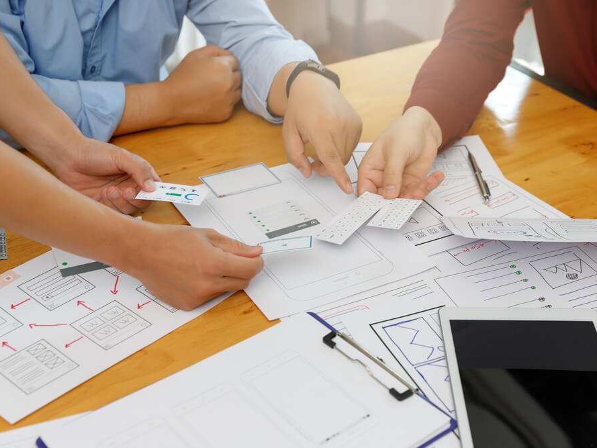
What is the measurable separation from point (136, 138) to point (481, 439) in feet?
2.61

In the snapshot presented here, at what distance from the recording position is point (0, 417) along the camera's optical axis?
1.72 feet

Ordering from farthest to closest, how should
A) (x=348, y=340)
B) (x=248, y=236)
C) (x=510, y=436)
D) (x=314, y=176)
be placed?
(x=314, y=176)
(x=248, y=236)
(x=348, y=340)
(x=510, y=436)

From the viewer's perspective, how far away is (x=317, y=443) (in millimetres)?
481

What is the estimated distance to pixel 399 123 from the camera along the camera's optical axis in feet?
3.03

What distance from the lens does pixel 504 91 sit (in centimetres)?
117

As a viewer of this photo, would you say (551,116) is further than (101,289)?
Yes

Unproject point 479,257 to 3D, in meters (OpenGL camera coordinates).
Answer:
(0.24, -0.05, -0.73)

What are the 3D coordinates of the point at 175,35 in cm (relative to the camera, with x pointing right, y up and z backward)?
(-27, 41, -118)

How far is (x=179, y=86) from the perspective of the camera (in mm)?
1042

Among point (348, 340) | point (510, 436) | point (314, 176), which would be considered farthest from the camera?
point (314, 176)

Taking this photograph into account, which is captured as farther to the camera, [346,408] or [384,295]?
[384,295]

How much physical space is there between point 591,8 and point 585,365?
0.84m

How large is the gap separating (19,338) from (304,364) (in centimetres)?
32

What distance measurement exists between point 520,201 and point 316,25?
239 cm

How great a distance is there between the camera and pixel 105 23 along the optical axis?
1.06 meters

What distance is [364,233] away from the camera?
0.77 m

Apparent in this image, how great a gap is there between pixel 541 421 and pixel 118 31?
0.99 m

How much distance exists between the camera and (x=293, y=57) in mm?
1083

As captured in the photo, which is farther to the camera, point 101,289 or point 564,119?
point 564,119

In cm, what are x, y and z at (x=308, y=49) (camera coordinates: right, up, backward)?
(2, 36, -113)

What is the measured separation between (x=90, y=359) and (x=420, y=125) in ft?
2.07

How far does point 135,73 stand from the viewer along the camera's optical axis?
1.14 m
